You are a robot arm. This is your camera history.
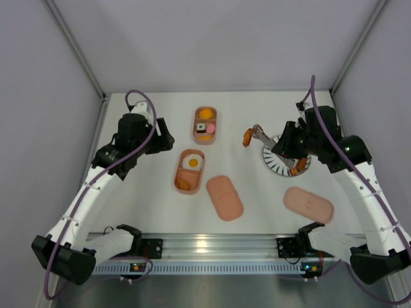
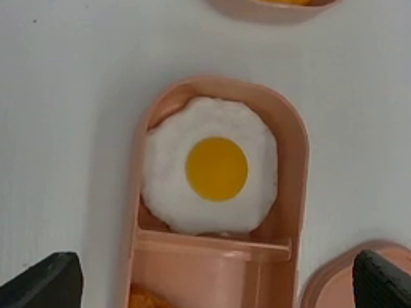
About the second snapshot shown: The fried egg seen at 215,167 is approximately 0.084m in width.
